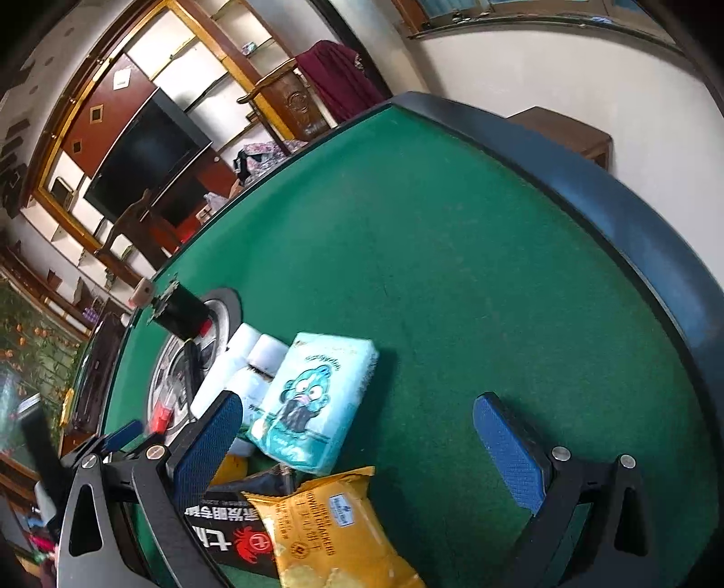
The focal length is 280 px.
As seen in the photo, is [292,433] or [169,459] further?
[292,433]

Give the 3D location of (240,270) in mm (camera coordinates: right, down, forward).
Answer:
(-145, -53, 325)

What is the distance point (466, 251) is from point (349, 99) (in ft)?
3.285

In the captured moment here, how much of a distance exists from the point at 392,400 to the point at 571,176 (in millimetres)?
208

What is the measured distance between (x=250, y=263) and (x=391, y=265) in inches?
7.76

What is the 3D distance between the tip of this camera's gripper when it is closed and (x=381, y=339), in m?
0.046

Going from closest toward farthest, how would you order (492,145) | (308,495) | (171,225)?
(308,495)
(492,145)
(171,225)

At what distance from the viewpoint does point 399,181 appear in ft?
0.838

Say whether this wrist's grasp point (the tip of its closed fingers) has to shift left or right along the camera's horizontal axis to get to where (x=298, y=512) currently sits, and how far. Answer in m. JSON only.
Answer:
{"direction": "left", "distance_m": 0.026}

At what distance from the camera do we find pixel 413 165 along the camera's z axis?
26.2cm

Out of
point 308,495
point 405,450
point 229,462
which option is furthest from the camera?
point 229,462

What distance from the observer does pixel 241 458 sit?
157mm

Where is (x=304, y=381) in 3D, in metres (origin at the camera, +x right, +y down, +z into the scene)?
(-0.029, 0.038, 0.150)

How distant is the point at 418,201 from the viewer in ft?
0.734

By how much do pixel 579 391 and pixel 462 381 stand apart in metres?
0.061

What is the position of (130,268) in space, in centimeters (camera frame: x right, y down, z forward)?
(-236.3, -45.7, 216.4)

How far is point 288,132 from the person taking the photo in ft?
5.438

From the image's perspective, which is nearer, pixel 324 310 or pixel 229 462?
pixel 229 462

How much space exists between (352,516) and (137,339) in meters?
0.605

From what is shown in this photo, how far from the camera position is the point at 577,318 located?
111 mm

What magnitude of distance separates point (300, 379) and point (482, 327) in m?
0.104

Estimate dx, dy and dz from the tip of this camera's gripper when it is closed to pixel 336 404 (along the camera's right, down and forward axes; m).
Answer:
(-0.011, 0.009, 0.005)

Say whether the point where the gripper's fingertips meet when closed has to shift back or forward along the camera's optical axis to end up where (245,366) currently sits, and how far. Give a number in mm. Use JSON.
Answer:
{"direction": "forward", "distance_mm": 45}

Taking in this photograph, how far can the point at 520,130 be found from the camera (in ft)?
0.664

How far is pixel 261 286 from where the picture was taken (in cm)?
27.7

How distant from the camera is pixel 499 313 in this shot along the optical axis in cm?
13.7

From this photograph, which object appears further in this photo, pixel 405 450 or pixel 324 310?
pixel 324 310
